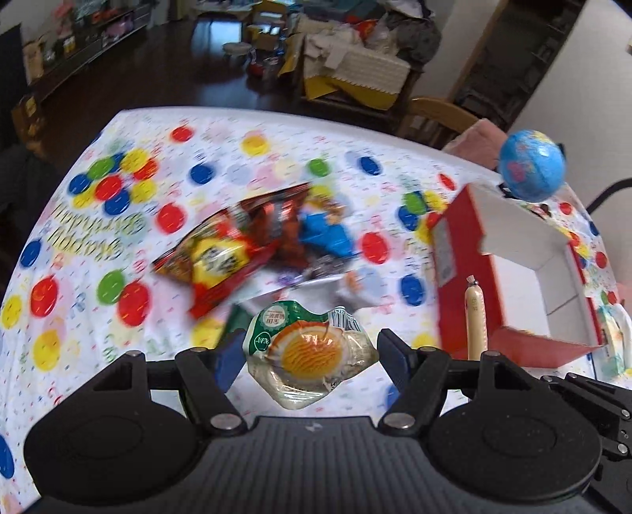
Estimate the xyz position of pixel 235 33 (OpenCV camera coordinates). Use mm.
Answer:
(-920, -2734, 2634)

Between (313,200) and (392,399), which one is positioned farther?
(313,200)

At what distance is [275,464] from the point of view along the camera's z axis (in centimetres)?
4.7

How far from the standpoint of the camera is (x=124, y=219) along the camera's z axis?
0.31m

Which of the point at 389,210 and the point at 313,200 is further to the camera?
the point at 389,210

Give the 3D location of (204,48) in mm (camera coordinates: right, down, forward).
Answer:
(-1104, -2187, 2266)

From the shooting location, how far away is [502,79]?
249.7 cm

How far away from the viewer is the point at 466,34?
4.361ft

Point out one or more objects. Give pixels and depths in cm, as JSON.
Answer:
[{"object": "balloon-print table", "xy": [91, 328], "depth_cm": 23.1}]

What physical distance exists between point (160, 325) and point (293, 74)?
1.94 meters

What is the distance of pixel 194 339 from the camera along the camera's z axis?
260 millimetres

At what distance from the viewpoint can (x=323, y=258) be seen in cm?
31.3

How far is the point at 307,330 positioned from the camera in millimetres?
132

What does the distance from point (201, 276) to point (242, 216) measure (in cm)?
12.9

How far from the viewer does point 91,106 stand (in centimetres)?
144.2

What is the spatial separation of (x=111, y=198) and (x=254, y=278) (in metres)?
0.23

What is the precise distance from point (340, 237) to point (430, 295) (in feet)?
0.47

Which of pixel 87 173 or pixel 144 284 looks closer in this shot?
pixel 144 284
